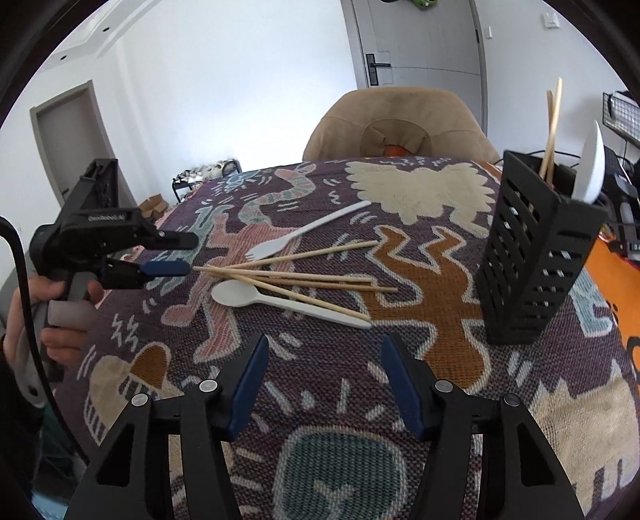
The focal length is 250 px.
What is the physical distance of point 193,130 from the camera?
1.583 meters

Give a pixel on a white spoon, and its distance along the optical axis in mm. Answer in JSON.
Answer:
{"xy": [280, 302], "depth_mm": 210}

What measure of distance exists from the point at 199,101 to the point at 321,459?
7.167ft

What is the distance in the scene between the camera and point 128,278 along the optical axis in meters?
0.207

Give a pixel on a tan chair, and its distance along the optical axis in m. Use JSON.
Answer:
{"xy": [400, 124], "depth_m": 0.570}

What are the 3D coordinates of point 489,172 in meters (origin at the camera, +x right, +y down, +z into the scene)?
(0.316, -0.196, 0.363)

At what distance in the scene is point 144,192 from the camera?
6.966 feet

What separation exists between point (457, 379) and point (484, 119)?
70.46 inches

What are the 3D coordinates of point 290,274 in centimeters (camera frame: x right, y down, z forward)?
(-3.3, -0.1, 23.9)

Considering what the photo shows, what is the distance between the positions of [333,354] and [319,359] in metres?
0.011

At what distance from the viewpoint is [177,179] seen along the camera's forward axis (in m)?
1.698

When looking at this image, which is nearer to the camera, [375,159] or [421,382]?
[421,382]

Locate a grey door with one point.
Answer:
(416, 40)

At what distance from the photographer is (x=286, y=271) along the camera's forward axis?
0.813 feet

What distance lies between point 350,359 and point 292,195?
295mm

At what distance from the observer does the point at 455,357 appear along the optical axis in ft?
0.491

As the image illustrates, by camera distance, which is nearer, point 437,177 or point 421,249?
point 421,249

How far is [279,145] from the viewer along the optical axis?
163.5cm

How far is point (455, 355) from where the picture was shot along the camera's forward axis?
0.151m

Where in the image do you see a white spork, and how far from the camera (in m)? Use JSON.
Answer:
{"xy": [273, 247], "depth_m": 0.273}

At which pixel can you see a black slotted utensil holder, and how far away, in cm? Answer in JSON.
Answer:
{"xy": [532, 260], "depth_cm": 9.9}

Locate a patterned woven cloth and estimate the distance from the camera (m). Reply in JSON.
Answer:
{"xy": [447, 350], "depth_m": 0.156}

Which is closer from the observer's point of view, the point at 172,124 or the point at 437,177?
the point at 437,177
